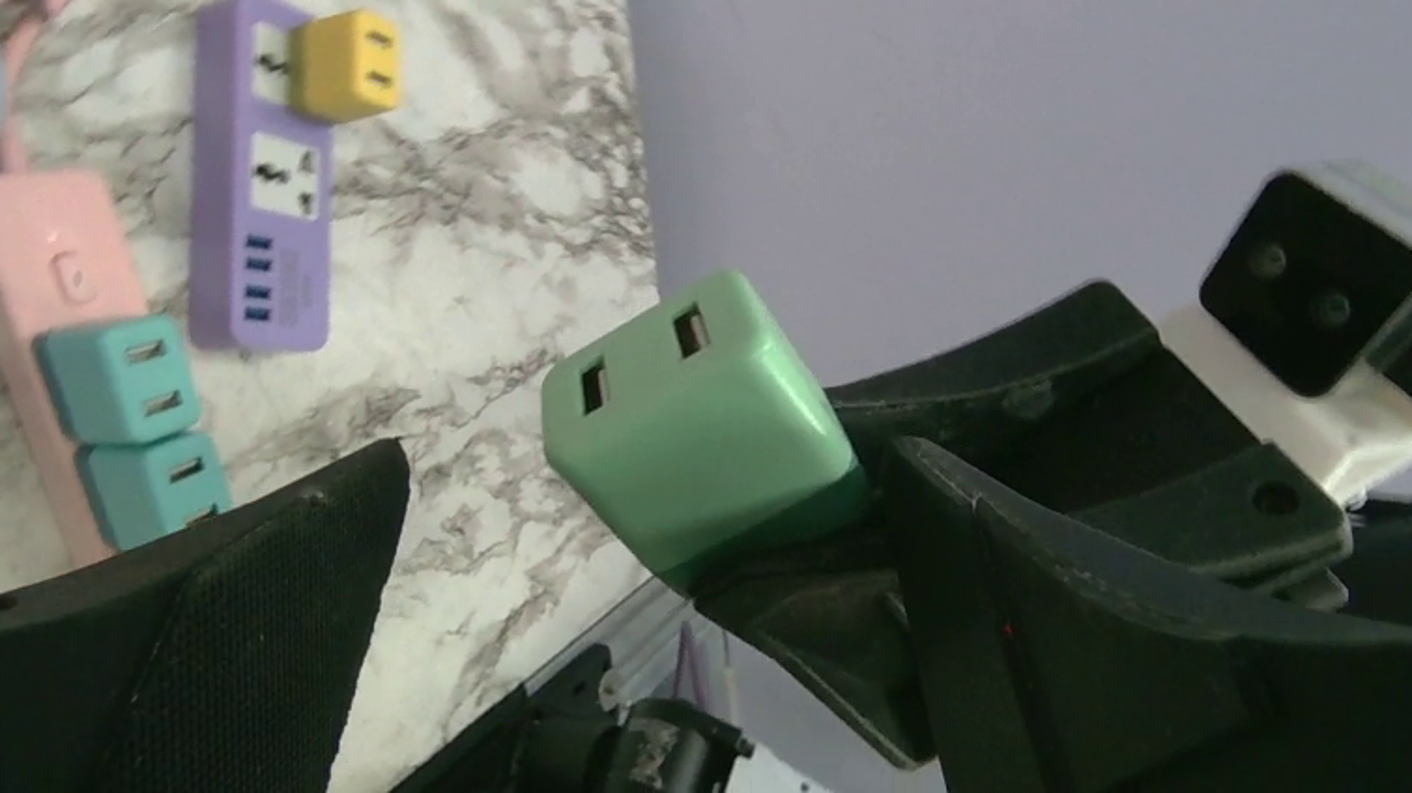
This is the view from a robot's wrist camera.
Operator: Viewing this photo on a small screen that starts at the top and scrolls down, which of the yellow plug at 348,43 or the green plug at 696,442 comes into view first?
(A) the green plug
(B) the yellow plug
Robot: (B)
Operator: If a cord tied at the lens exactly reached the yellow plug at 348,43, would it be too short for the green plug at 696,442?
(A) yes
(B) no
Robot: (B)
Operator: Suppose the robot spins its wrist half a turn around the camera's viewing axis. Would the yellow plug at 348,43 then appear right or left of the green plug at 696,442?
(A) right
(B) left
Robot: (A)
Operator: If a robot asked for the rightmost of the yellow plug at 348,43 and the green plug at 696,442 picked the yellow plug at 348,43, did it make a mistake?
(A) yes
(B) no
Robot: (A)
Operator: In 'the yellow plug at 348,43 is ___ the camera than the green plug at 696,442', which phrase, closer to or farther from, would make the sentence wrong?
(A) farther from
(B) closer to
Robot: (B)
